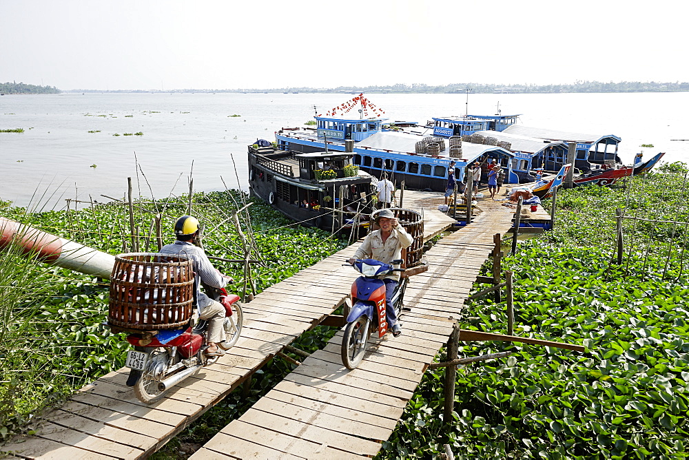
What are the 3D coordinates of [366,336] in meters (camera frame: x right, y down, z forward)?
(0.25, 1.22, 5.79)

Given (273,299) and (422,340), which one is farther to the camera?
(273,299)

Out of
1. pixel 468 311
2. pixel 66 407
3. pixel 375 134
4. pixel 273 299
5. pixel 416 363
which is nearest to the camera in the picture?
pixel 66 407

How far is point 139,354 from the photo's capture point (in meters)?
4.59

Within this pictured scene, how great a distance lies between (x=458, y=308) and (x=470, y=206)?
8.09 metres

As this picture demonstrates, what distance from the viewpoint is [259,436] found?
446 cm

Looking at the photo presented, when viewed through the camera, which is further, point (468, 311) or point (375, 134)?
point (375, 134)

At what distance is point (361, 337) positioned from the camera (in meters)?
5.75

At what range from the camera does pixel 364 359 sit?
5824mm

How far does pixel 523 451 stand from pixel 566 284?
518 cm

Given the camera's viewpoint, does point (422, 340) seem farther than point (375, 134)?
No

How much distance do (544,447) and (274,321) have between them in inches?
144

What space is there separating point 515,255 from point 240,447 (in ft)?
33.6

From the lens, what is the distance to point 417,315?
7.16 meters

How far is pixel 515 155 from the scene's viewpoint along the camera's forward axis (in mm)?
23562

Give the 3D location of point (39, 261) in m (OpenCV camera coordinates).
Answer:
(-3.01, 0.31, 4.96)

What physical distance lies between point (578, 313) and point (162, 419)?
22.8ft

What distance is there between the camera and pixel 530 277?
432 inches

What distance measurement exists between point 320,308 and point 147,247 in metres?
3.16

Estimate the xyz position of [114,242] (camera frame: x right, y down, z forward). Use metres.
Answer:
(-6.07, 0.32, 13.25)

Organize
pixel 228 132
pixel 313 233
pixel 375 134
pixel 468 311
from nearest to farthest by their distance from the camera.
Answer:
pixel 468 311 < pixel 313 233 < pixel 375 134 < pixel 228 132

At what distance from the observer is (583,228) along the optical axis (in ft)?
53.3

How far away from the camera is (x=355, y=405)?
16.2ft
